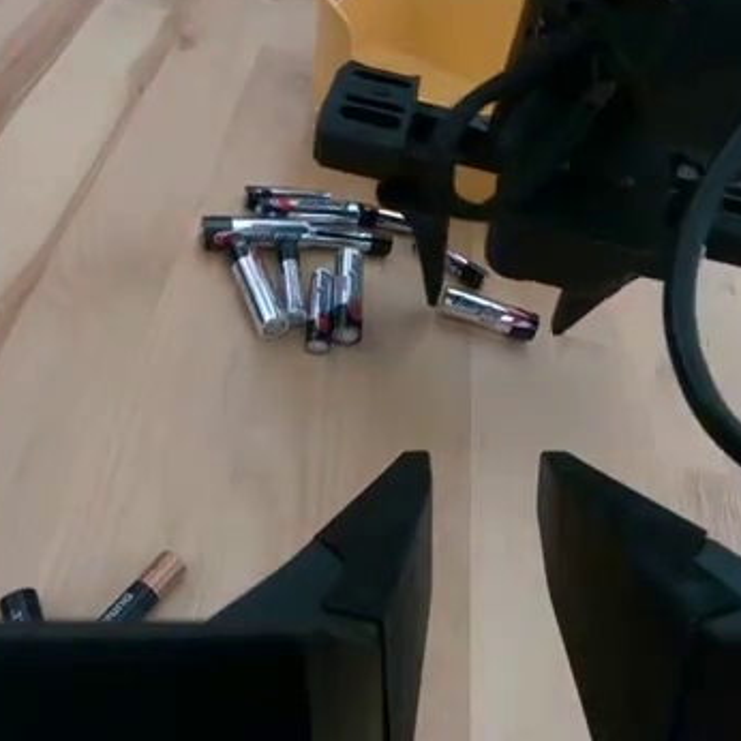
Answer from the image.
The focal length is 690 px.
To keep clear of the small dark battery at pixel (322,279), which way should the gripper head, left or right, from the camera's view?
Right
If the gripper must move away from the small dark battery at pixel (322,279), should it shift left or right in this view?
Right
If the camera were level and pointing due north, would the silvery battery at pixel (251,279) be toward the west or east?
West
